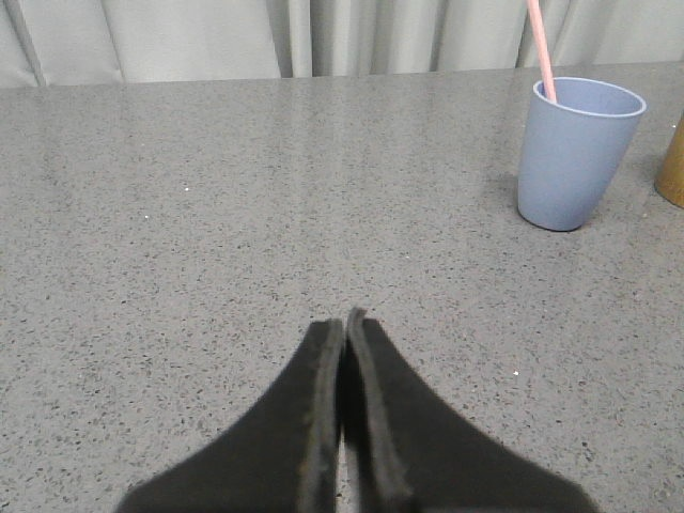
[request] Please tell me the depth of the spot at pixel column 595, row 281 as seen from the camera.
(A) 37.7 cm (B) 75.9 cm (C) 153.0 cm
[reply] A
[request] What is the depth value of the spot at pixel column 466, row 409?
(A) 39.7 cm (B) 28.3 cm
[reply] B
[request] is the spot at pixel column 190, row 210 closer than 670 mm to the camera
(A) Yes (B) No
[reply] A
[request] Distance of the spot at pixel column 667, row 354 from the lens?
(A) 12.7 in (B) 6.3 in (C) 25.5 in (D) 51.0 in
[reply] A
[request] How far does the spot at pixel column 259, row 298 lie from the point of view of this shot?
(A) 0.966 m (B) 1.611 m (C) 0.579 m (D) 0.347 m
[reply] D
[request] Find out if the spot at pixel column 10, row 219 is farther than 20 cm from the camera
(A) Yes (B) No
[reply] A
